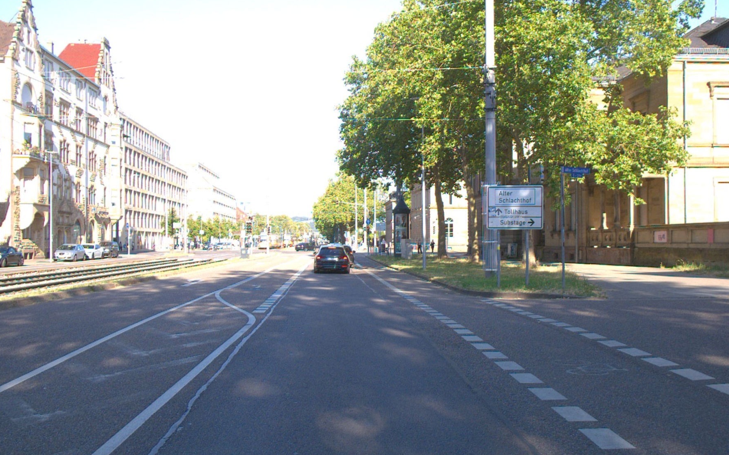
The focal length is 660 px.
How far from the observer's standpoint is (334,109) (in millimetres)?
53111

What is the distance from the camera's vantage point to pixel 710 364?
7.57m

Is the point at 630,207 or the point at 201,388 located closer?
the point at 201,388

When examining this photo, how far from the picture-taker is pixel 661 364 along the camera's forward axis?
25.3 feet

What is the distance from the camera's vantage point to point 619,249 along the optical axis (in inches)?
1280

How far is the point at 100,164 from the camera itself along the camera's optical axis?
3019 inches

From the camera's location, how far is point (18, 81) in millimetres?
55621

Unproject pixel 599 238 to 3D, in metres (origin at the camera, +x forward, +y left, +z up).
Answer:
(35.11, -12.45, -0.55)

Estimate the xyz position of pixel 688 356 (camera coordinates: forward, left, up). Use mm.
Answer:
(8072, -3953, -1497)

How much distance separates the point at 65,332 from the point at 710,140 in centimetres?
3054

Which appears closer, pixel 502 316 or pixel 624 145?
pixel 502 316

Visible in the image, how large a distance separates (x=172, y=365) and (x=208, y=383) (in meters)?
1.08

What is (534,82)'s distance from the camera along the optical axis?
965 inches

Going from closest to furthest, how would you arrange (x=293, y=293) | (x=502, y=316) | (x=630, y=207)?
(x=502, y=316) < (x=293, y=293) < (x=630, y=207)

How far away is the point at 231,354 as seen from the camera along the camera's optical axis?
8470 millimetres

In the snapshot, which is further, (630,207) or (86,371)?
(630,207)

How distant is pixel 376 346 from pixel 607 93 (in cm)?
2565

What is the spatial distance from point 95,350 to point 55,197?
6125cm

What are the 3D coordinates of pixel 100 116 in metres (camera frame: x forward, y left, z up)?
(76.93, 30.60, 12.25)

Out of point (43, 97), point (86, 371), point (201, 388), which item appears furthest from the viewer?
point (43, 97)

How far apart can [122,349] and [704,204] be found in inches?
1182

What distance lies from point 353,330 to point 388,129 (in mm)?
30635

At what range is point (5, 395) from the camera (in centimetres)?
624
